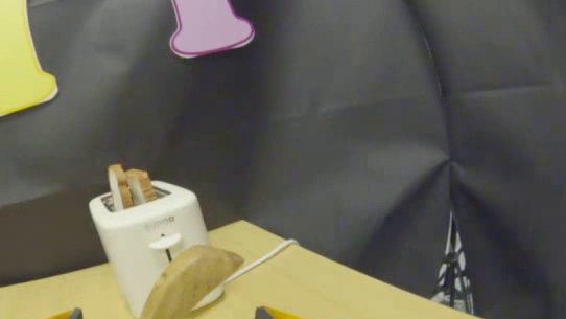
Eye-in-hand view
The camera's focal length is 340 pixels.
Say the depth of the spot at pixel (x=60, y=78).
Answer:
Its depth is about 47.8 centimetres.
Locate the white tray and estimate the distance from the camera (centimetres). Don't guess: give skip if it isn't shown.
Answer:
skip
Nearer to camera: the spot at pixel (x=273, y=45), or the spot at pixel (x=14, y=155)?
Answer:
The spot at pixel (x=14, y=155), I think.
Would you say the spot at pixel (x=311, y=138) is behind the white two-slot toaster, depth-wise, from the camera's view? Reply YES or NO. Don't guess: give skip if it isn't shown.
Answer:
YES.
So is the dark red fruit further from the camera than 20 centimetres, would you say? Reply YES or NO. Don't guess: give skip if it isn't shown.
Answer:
skip
